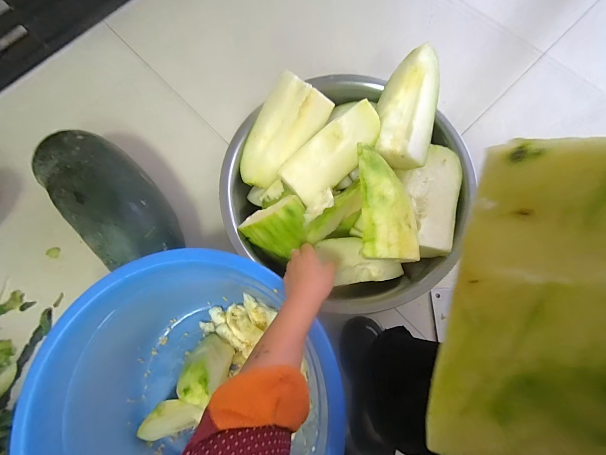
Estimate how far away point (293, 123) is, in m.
0.59
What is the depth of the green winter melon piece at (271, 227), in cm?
56.1
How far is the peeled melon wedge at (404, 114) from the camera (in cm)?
58.7
